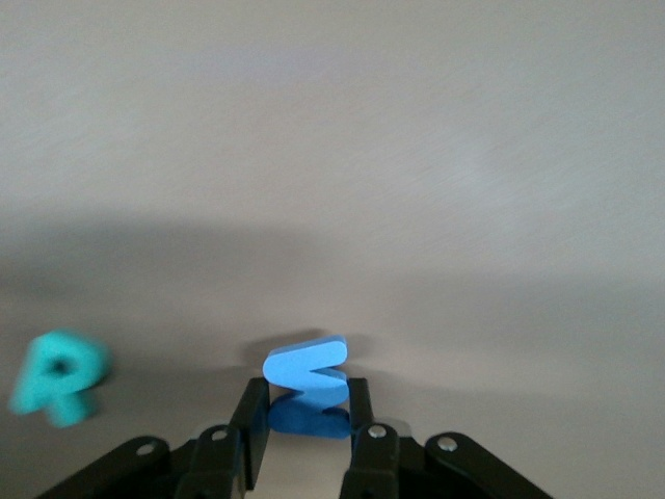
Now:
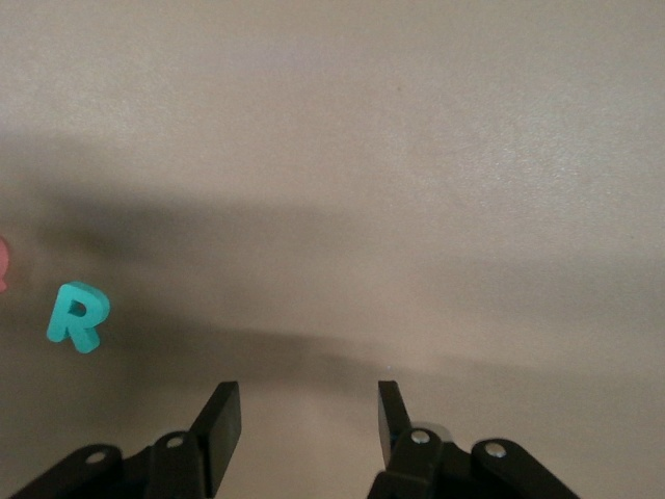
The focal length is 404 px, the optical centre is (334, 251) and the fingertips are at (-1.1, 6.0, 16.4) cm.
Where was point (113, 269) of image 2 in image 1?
[94, 313]
